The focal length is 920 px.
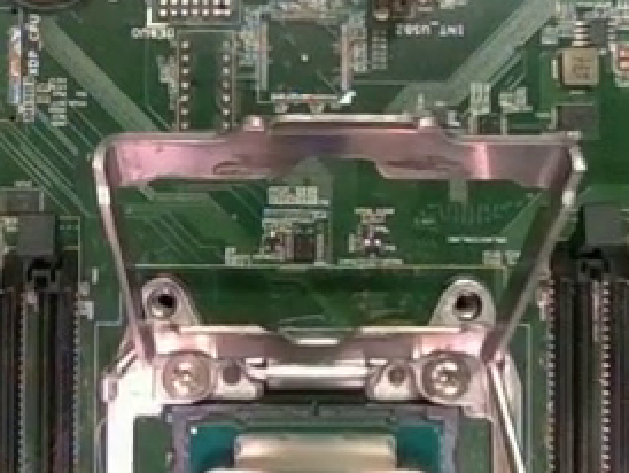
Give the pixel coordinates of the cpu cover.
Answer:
(334, 164)

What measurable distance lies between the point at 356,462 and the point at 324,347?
0.81 inches

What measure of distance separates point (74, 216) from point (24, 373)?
0.03 m

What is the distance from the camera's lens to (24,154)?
0.17 metres

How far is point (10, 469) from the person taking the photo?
164 mm

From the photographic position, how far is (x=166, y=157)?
11.3 cm

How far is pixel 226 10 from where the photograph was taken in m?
0.17

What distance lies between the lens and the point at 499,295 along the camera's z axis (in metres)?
0.17

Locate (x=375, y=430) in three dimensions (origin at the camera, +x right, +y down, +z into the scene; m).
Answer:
(0.011, 0.034, 0.165)

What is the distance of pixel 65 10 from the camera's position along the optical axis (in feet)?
0.54

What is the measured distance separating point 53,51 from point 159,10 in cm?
2.1

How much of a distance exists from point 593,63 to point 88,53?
0.09 metres

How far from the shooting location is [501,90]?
171 mm

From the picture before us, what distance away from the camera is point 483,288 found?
0.17 metres

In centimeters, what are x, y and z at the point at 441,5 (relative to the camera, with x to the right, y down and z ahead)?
(2.4, -4.3, 17.0)
